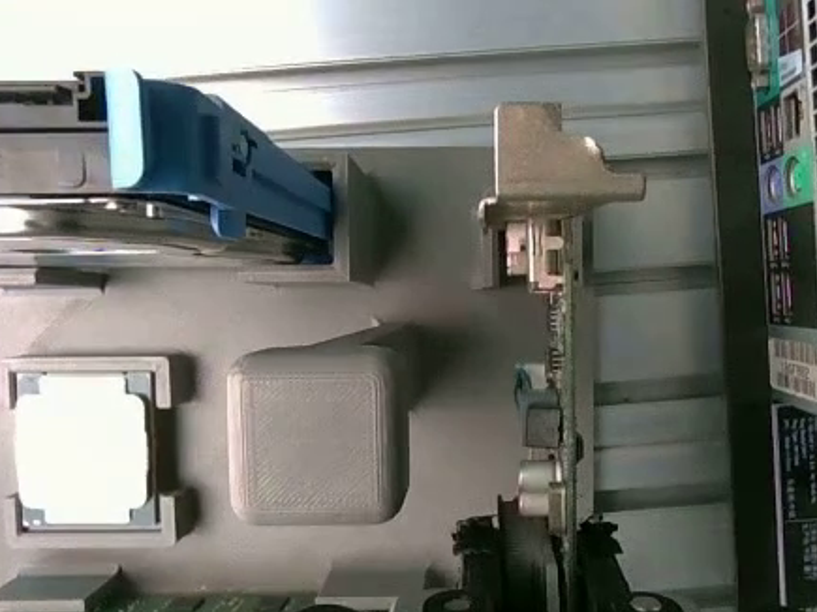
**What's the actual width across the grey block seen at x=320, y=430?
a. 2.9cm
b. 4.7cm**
a

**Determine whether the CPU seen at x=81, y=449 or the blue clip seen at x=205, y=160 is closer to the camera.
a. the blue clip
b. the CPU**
a

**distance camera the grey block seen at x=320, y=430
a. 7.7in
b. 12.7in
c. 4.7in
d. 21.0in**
c

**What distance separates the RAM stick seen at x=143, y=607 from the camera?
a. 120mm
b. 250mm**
b

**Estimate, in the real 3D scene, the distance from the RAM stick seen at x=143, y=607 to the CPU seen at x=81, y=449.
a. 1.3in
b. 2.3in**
b

